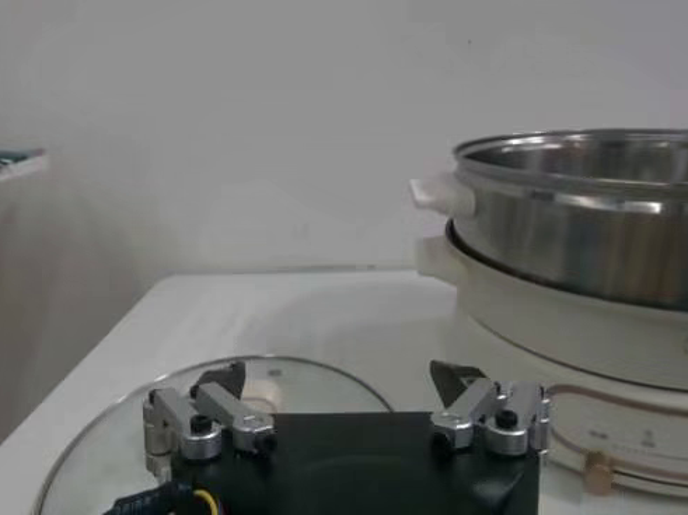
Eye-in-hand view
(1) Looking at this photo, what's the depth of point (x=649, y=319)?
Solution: ~0.283m.
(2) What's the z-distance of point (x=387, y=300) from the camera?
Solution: ~0.639m.
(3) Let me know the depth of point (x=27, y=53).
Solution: ~0.635m.
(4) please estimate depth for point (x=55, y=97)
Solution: ~0.656m.
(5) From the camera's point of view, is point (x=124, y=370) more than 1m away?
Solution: Nope.
